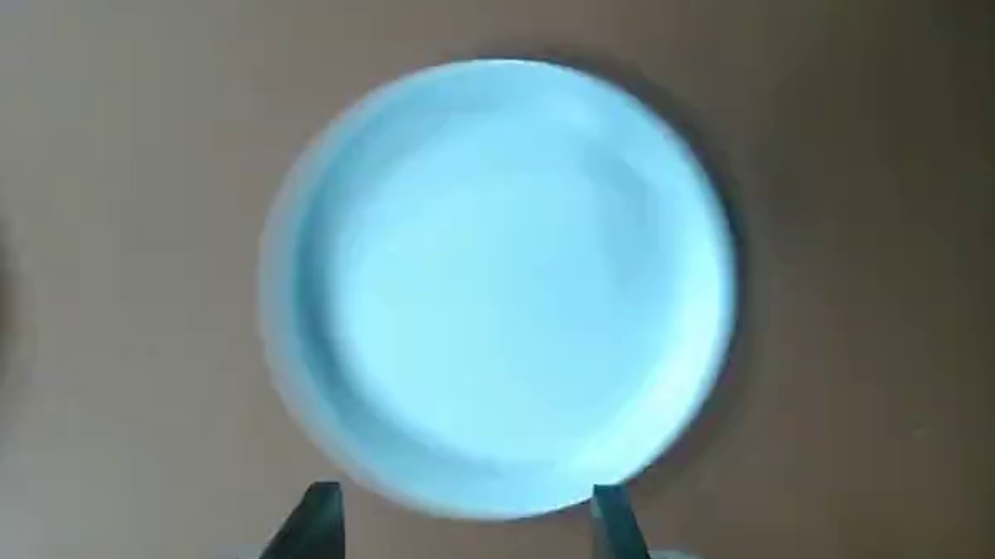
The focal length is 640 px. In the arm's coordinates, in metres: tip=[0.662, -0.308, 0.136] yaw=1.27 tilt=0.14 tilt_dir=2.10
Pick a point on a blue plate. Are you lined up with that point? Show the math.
Blue plate: pixel (501, 287)
Where the gripper would land: (462, 405)
Offset right in the picture ≈ 0.017 m
Offset up in the picture ≈ 0.050 m
Picture right, in the arm's axes = (cos(yaw), sin(yaw)) = (cos(1.27), sin(1.27)) = (0.296, 0.955)
Picture up, in the arm's axes = (-sin(yaw), cos(yaw)) = (-0.955, 0.296)
Move = offset right * picture right + offset up * picture up = 0.017 * (0.296, 0.955) + 0.050 * (-0.955, 0.296) = (-0.043, 0.031) m
Target = tip + move = (0.662, -0.308) + (-0.043, 0.031) = (0.619, -0.277) m
Distance to move = sqrt((-0.043)^2 + 0.031^2) = 0.053 m
Lined up (within 0.02 m)? 0.053 >= 0.02, so no
